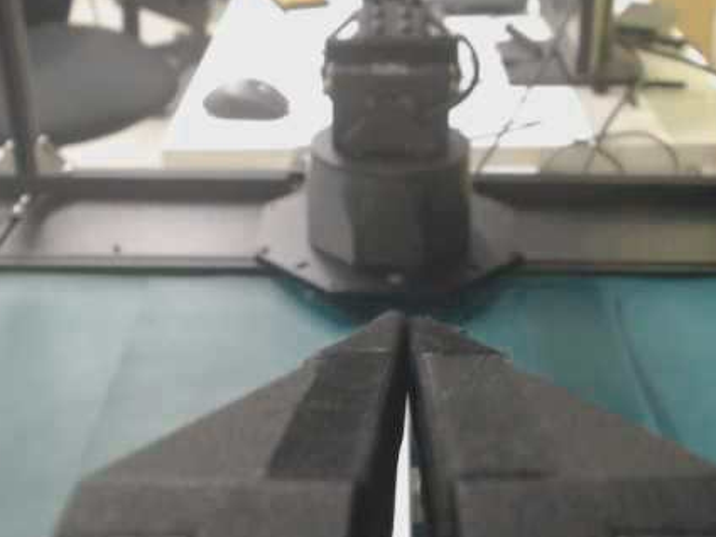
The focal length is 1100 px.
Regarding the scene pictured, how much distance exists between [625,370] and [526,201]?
0.807ft

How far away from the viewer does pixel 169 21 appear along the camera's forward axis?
268.0 centimetres

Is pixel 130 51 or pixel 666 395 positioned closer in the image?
pixel 666 395

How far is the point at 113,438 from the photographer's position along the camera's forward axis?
571 millimetres

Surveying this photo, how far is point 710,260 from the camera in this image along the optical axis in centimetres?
74.2

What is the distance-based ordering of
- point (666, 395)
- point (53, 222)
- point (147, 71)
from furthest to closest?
point (147, 71), point (53, 222), point (666, 395)

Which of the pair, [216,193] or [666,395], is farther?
[216,193]

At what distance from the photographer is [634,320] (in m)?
0.677

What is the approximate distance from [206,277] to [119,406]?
0.148 m

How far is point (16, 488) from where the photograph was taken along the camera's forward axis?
0.537 meters

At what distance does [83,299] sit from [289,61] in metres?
0.740

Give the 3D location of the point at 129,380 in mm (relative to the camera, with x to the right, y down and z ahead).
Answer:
(-128, 63, 618)

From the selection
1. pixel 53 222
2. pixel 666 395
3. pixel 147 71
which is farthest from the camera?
pixel 147 71

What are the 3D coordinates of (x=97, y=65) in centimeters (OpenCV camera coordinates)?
(-44.7, -34.9, 190.8)

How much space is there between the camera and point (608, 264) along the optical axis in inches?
28.87

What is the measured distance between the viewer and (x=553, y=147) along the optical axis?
1.208 meters

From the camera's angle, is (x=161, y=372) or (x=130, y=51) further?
(x=130, y=51)

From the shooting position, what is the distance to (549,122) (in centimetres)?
128.0

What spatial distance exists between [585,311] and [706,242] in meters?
0.156

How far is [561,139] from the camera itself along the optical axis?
123.1 cm

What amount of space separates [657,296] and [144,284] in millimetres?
333

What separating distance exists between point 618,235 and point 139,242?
0.344 metres

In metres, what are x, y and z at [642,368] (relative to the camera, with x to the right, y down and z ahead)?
(0.164, 0.058, 0.625)
